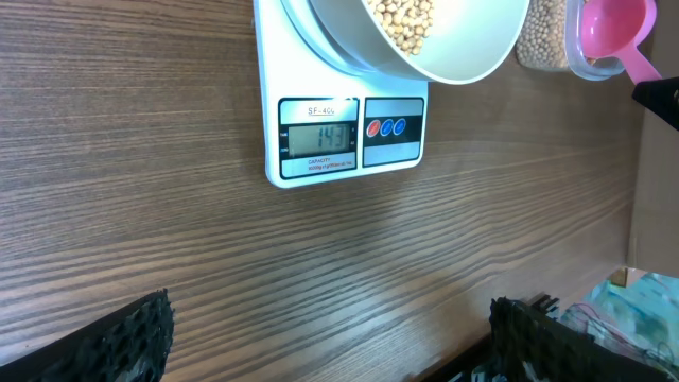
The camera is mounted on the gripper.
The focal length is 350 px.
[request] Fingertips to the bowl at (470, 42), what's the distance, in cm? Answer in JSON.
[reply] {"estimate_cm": 22.4}
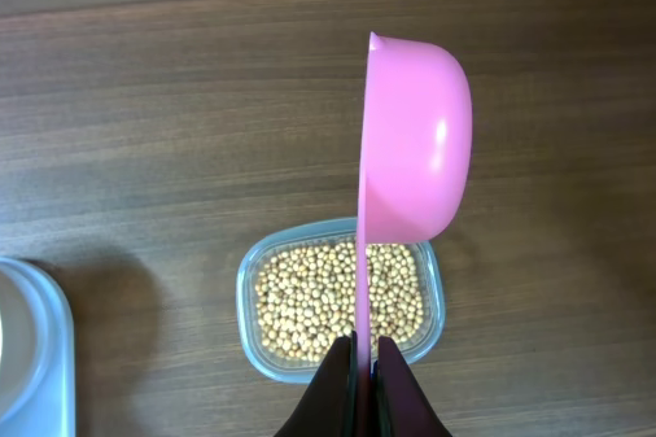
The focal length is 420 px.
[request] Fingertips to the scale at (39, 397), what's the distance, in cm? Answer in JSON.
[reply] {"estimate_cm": 39.1}
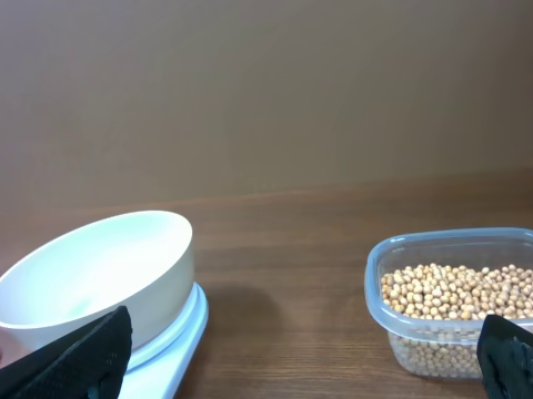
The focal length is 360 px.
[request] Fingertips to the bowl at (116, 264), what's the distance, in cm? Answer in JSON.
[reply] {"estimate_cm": 36.0}
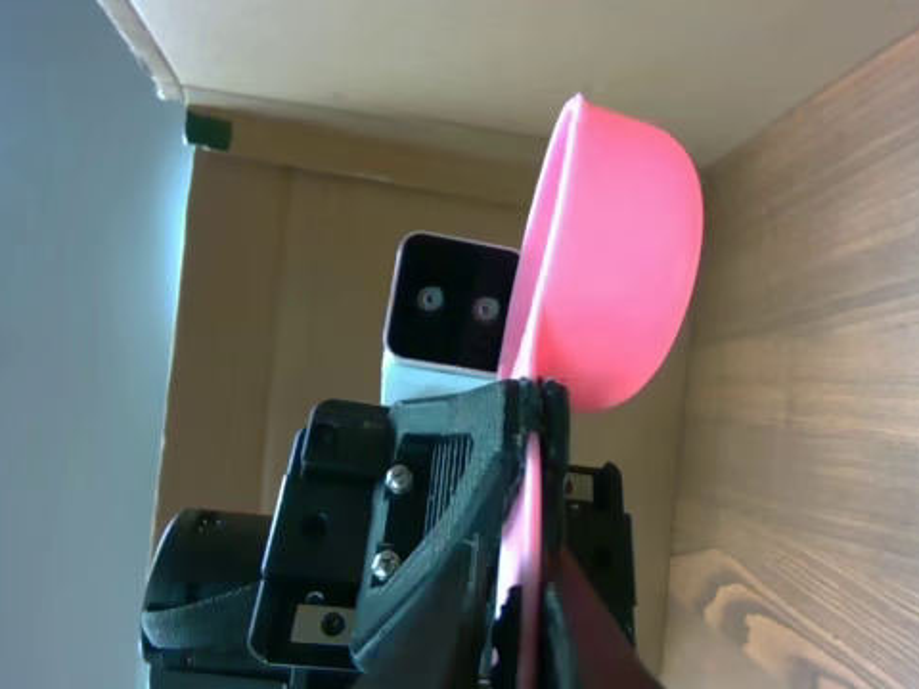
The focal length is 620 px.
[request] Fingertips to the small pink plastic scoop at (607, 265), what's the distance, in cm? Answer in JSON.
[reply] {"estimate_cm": 5.7}
